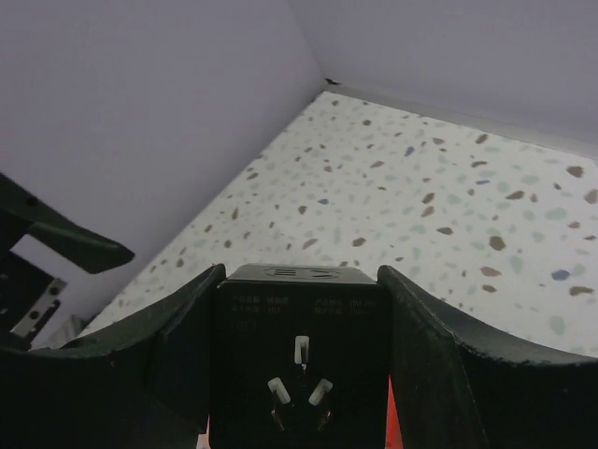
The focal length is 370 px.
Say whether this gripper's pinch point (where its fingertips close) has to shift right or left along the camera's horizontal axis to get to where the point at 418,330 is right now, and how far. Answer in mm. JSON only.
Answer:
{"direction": "right", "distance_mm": 30}

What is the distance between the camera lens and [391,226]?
0.51m

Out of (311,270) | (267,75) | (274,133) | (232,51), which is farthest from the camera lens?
(274,133)

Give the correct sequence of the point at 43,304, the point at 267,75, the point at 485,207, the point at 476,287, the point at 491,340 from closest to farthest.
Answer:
the point at 491,340 < the point at 43,304 < the point at 476,287 < the point at 485,207 < the point at 267,75

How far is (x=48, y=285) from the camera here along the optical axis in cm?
27.3

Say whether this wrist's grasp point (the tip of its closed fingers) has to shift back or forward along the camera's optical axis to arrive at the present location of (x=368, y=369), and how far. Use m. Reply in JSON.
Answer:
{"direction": "back", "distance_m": 0.029}

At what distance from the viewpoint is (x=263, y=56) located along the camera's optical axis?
73.7 cm

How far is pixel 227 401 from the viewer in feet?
0.39

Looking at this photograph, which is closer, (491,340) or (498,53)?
(491,340)

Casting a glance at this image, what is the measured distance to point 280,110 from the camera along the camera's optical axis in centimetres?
81.2

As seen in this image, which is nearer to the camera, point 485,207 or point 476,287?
point 476,287

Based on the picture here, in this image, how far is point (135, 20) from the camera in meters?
0.59

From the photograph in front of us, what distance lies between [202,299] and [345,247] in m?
0.42

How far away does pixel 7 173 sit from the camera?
1.894 feet

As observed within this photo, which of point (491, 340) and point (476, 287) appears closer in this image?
point (491, 340)

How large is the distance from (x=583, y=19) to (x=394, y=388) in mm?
431

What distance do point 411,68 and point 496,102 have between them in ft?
0.49

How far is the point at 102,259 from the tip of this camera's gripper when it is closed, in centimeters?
16.6

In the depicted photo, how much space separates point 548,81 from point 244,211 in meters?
0.49

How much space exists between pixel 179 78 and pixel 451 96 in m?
0.47

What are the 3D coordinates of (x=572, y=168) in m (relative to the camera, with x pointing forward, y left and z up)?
(0.431, -0.316, 0.073)

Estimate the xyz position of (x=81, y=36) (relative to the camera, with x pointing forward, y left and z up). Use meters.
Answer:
(0.558, 0.345, 0.297)

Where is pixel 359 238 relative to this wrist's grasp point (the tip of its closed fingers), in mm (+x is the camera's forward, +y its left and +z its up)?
(370, -76, 5)

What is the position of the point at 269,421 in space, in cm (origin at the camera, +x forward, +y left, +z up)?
(12.0, 1.2, -6.3)

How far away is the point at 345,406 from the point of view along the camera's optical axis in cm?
12.1

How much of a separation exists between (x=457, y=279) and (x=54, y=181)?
2.128 feet

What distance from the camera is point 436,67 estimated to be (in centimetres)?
55.5
